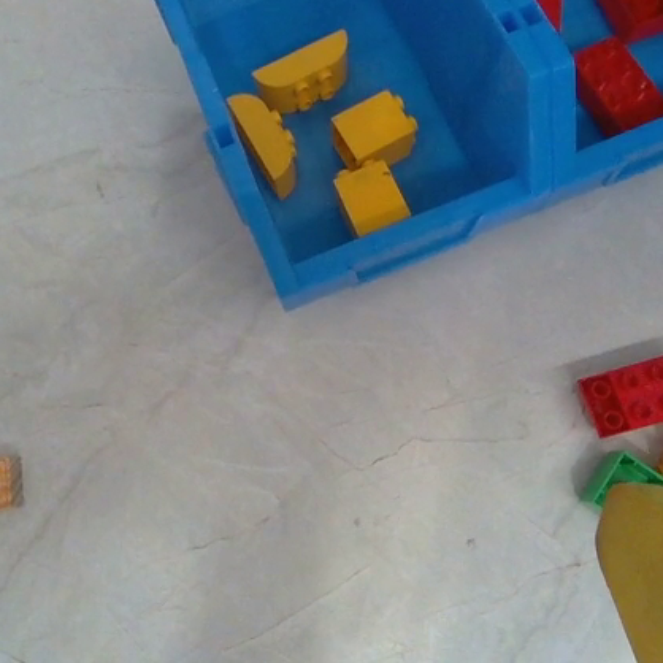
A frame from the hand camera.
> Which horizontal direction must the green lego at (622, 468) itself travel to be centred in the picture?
Left
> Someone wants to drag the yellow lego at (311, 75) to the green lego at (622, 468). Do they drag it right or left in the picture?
Right
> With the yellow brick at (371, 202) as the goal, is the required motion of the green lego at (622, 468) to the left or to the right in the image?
Left
